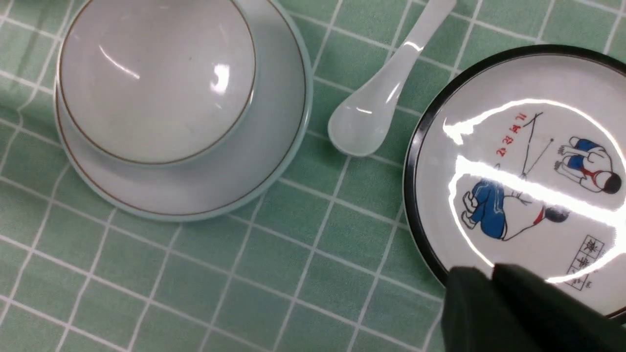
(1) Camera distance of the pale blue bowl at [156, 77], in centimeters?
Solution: Roughly 28.1cm.
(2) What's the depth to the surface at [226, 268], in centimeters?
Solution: Roughly 31.6cm.
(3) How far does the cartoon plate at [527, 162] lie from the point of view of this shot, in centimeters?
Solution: Roughly 31.1cm.
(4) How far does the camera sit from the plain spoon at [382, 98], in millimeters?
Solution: Roughly 312mm.
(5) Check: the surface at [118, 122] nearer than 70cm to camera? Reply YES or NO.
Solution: YES.
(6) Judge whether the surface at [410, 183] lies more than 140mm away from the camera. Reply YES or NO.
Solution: YES.
